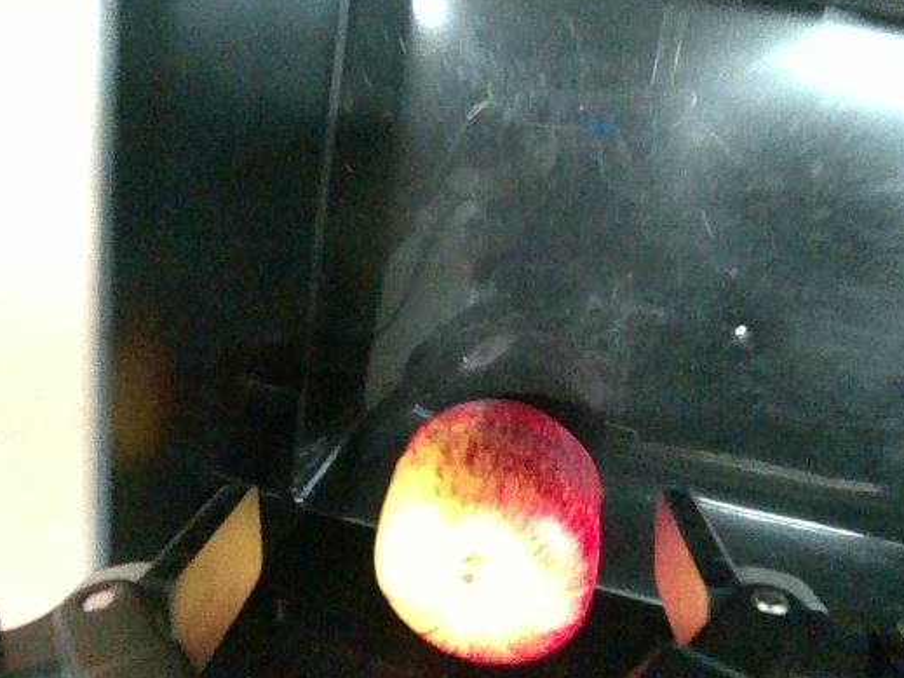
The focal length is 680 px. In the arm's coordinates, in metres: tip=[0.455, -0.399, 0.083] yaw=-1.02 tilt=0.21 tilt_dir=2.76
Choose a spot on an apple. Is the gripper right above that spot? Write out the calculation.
Apple: at (488, 520)
Spot straight below the gripper: (485, 457)
Error right in the picture ≈ 0.004 m
Error up in the picture ≈ -0.013 m
Picture right, in the arm's axes = (cos(yaw), sin(yaw)) = (cos(-1.02), sin(-1.02)) = (0.523, -0.852)
Picture up, in the arm's axes = (-sin(yaw), cos(yaw)) = (0.852, 0.523)
Move = error right * picture right + error up * picture up = 0.004 * (0.523, -0.852) + (-0.013) * (0.852, 0.523) = (-0.009, -0.010) m
Goal = tip + move = (0.455, -0.399) + (-0.009, -0.010) = (0.446, -0.409) m
Length of the move = sqrt((-0.009)^2 + (-0.010)^2) = 0.013 m
Lined up (within 0.02 m)? 0.013 < 0.02, so yes
